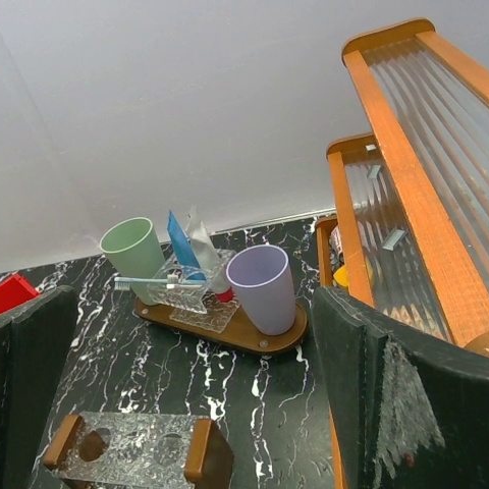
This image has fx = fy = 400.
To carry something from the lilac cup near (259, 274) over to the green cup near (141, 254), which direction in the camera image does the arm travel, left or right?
left

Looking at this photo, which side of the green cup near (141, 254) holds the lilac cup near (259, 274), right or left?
right

